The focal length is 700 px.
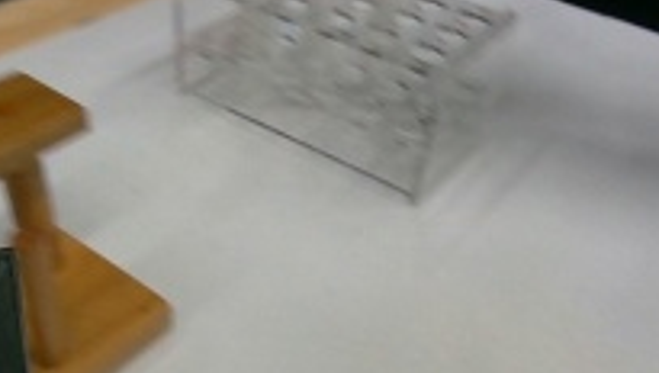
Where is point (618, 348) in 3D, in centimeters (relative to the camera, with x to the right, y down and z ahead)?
(11.7, 6.6, 28.3)

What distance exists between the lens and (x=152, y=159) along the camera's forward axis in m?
0.351

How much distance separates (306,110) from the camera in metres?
0.395

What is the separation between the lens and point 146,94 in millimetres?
397

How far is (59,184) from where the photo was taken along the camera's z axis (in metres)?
0.326

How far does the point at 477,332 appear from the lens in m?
0.282

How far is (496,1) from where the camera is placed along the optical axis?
54.4 centimetres

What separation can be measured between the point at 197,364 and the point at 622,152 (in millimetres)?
269

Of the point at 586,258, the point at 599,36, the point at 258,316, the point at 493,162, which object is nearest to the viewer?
the point at 258,316

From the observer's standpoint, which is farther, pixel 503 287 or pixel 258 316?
pixel 503 287

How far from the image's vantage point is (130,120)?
374 mm

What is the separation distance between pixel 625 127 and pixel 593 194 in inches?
3.09

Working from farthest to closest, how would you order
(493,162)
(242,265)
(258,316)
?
(493,162)
(242,265)
(258,316)

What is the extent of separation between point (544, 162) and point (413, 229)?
0.326ft

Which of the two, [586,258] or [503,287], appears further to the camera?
[586,258]

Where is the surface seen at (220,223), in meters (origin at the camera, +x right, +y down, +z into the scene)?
(-0.050, 0.017, 0.317)

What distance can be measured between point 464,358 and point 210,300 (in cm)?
10.4

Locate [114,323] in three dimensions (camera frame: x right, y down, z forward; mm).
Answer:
(-78, 49, 246)

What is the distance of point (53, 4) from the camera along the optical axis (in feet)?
1.697

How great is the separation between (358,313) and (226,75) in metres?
0.183

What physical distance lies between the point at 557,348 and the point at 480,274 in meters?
0.047

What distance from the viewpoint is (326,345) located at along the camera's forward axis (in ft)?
0.877

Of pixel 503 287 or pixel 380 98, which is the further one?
pixel 380 98
